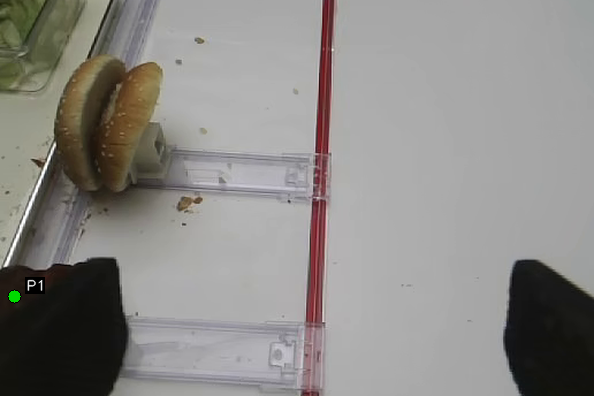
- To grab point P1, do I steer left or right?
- Left.
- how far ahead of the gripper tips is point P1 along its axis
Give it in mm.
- 140 millimetres.
